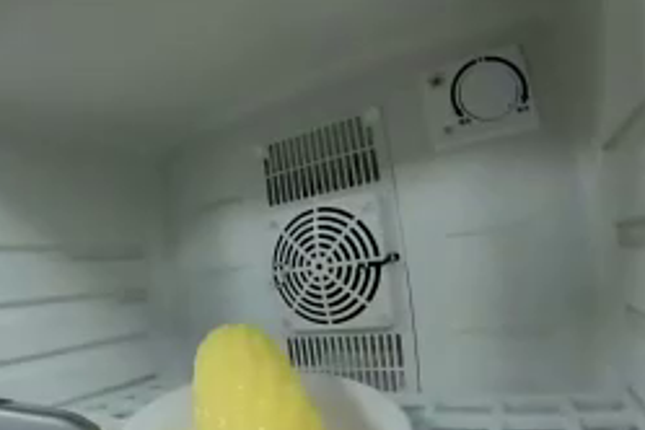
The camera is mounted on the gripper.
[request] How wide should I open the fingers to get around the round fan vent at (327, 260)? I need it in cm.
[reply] About 8 cm.
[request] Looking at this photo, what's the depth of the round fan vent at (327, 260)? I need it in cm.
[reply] About 27 cm.
